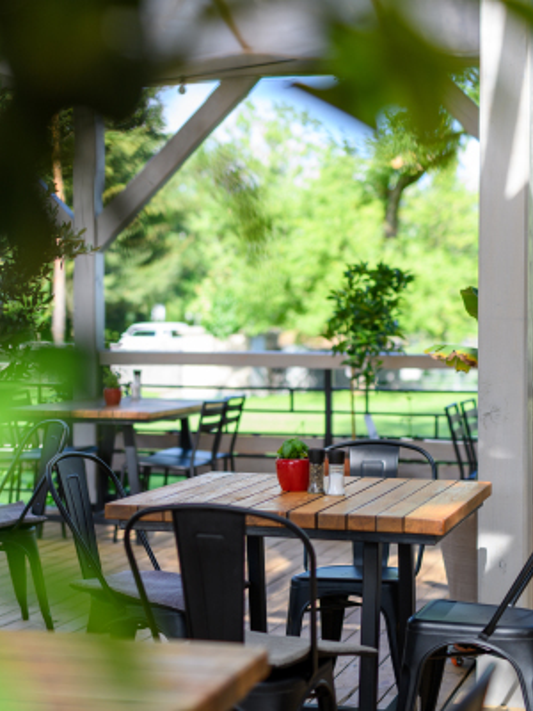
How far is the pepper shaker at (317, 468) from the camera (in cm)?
288.5
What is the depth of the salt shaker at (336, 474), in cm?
286.3
